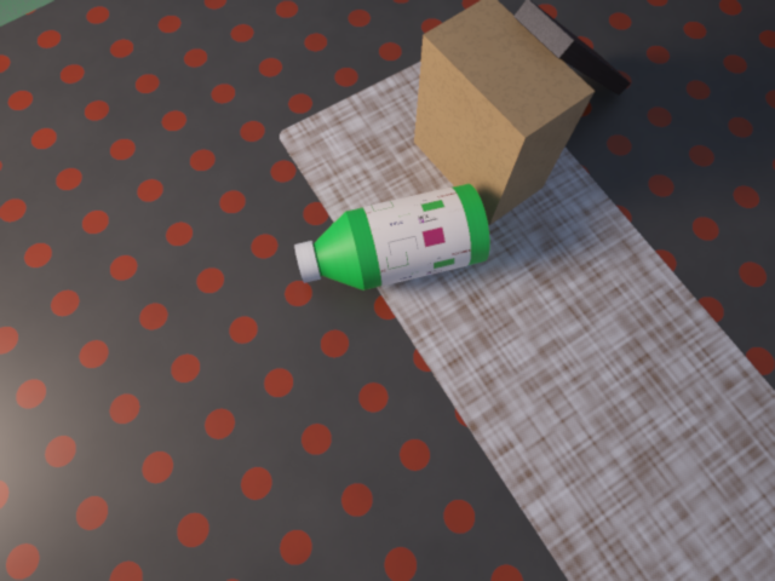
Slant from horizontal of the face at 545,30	45°
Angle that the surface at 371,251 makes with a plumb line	61°
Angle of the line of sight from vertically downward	20°
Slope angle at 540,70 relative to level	0°
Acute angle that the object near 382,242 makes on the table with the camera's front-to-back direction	75°
